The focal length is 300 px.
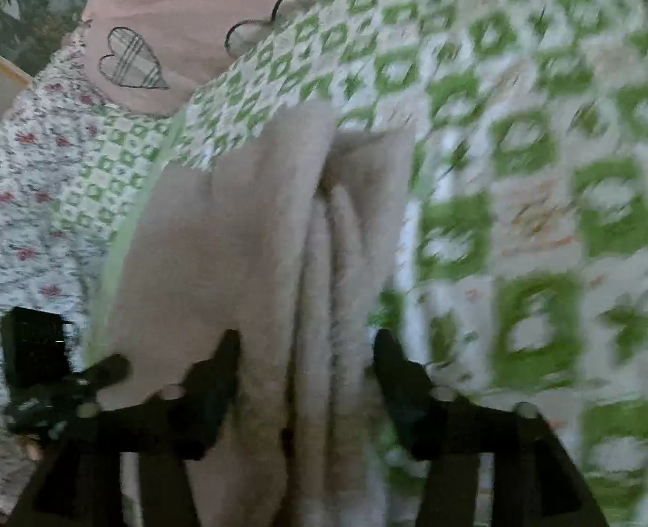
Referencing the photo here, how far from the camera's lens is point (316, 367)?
115 mm

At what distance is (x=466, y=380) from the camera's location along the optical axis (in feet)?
0.335

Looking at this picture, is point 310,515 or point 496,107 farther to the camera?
point 496,107

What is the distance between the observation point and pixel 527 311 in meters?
0.095

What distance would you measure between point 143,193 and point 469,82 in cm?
62.8

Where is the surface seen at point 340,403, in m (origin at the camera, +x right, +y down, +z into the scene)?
(0.007, 0.058, 0.114)

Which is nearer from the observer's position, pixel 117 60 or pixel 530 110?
pixel 530 110

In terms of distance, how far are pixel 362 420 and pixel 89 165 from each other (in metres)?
0.774

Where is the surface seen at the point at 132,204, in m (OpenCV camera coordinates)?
(-0.438, -0.136, 0.578)

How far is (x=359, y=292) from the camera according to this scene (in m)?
0.133

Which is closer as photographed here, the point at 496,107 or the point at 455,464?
the point at 455,464

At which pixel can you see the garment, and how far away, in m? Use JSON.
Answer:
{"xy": [319, 279], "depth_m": 0.131}

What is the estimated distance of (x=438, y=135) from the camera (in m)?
0.163

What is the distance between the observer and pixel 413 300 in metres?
0.136

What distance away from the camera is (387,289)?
14.6 cm

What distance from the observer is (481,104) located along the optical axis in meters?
0.143

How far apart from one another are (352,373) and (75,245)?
75.7cm

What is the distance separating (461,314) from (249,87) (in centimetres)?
37.4
